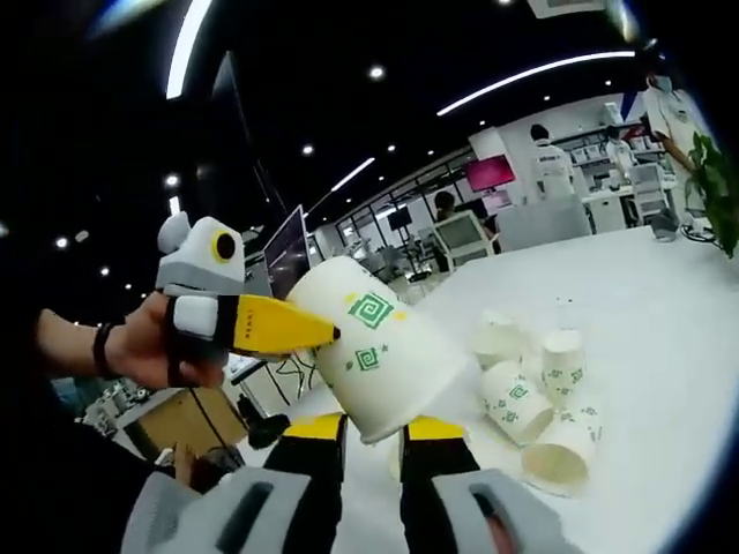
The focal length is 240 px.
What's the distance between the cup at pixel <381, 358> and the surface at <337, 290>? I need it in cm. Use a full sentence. Taking depth into account, the cup at pixel <381, 358> and the surface at <337, 290> are 3.7 cm apart.
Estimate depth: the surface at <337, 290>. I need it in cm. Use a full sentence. The camera sees the surface at <337, 290> at a depth of 11.2 cm.
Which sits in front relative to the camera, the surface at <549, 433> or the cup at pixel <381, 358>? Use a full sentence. Checking the surface at <549, 433> against the cup at pixel <381, 358>, the one with less depth is the cup at pixel <381, 358>.
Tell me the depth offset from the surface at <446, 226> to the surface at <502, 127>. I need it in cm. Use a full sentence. The distance from the camera to the surface at <502, 127> exceeds that to the surface at <446, 226> by 145.4 cm.
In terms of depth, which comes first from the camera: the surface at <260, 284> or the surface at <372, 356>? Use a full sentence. Out of the surface at <260, 284> and the surface at <372, 356>, closest to the camera is the surface at <372, 356>.
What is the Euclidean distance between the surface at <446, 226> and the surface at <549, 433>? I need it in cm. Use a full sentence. The distance separating the surface at <446, 226> and the surface at <549, 433> is roughly 197.9 cm.
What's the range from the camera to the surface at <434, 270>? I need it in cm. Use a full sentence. The z-distance from the camera to the surface at <434, 270> is 443.0 cm.
